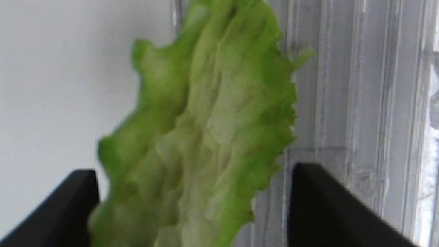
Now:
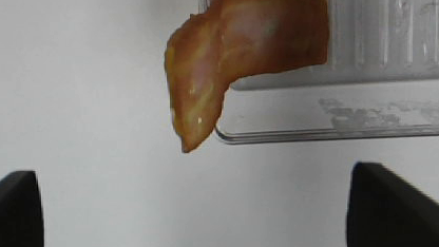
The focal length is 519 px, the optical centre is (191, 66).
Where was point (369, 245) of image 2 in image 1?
on the gripper
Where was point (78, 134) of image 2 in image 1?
out of view
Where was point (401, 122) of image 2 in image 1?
out of view
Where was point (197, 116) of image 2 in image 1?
out of view
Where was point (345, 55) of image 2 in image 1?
out of view
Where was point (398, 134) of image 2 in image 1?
out of view
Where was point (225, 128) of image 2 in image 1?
out of view
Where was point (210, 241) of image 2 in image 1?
out of view
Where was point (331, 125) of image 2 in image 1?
out of view
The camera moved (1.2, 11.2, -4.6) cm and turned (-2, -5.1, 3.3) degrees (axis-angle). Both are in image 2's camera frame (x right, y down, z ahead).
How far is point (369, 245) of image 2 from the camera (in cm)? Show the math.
In image 1: it moves with the camera, so can't triangulate
Depth by eye ~ 10.9 cm
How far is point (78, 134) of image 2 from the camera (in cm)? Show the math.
In image 1: out of view, so can't triangulate
Depth by eye ~ 26.9 cm
